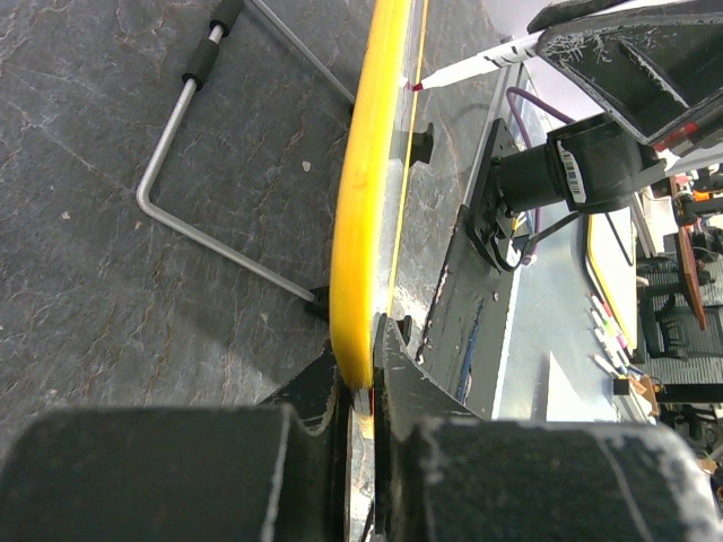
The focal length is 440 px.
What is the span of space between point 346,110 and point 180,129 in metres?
0.14

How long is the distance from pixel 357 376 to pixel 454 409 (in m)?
0.02

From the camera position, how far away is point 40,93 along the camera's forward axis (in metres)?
0.17

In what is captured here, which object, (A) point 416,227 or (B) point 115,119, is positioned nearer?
(B) point 115,119

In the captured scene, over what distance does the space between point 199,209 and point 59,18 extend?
90 mm

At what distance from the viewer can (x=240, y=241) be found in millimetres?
223

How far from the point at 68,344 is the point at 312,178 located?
0.16 m

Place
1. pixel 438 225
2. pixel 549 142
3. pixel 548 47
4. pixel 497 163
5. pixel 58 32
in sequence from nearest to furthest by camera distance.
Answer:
pixel 58 32 → pixel 548 47 → pixel 438 225 → pixel 549 142 → pixel 497 163

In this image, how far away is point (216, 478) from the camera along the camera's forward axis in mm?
30

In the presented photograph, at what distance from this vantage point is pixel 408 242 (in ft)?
1.12

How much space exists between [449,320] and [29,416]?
0.936 ft

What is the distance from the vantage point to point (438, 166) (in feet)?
1.32

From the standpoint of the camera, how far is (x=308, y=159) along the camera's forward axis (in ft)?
0.90

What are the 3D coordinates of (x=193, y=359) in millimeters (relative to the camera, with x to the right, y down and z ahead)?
(-77, 38, 193)

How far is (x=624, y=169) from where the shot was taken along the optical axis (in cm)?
38.3

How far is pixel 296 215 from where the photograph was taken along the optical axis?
256 mm

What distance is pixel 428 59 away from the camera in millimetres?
428

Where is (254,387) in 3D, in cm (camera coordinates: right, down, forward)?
(-5.5, 5.6, 21.5)

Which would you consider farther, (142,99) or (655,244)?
(655,244)

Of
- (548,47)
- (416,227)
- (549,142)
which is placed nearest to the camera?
(548,47)

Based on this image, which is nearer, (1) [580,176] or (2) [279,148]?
(2) [279,148]

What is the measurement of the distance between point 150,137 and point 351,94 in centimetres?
16.6

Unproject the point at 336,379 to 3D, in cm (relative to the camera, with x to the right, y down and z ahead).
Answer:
(-0.7, 2.2, 9.2)
